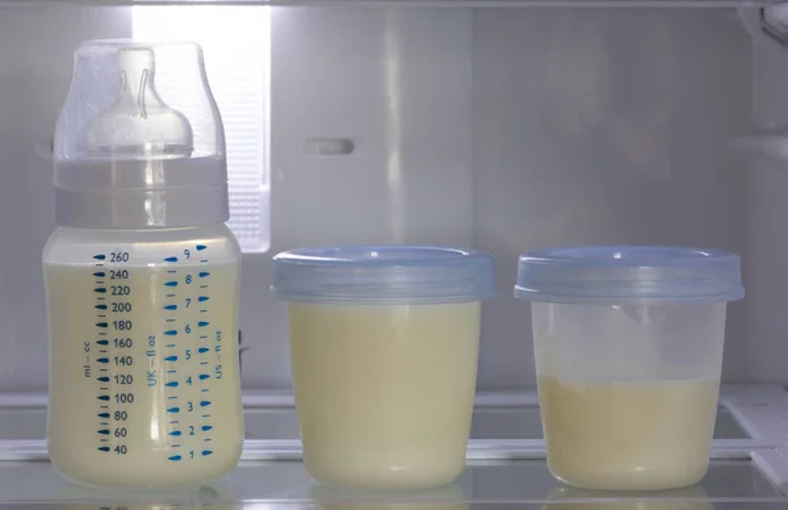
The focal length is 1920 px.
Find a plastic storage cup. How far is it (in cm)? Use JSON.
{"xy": [628, 359], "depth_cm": 71.4}
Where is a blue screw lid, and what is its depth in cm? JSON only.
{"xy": [628, 275], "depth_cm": 71.5}
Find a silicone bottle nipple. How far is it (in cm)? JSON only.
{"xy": [139, 115], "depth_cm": 71.9}
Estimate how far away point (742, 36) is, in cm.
90.6
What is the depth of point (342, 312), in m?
0.71
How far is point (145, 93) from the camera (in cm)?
72.7
